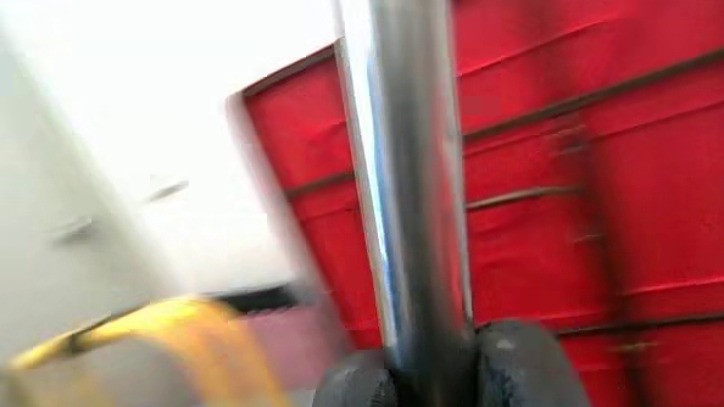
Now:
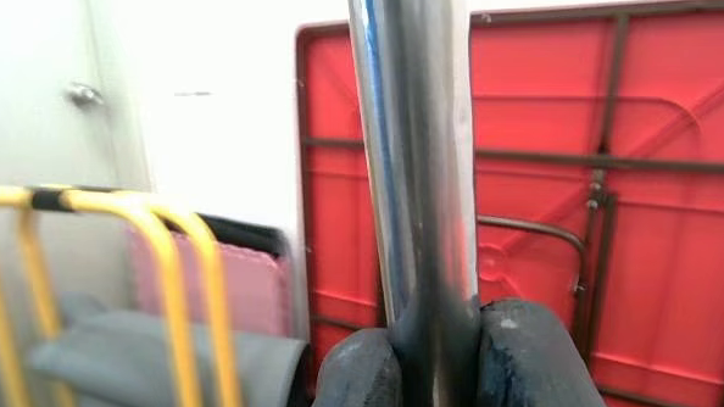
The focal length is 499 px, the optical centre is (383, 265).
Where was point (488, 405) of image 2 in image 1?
on the gripper
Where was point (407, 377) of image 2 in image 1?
on the gripper
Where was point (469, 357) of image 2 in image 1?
on the gripper
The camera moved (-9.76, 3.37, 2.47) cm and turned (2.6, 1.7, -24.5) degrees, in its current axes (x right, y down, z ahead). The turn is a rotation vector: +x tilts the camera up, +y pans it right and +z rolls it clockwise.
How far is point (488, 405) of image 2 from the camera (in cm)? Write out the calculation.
Match in image 1: it moves with the camera, so can't triangulate
Estimated depth: about 7.7 cm
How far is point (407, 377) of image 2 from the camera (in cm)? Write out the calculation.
Match in image 1: it moves with the camera, so can't triangulate
Estimated depth: about 9.1 cm
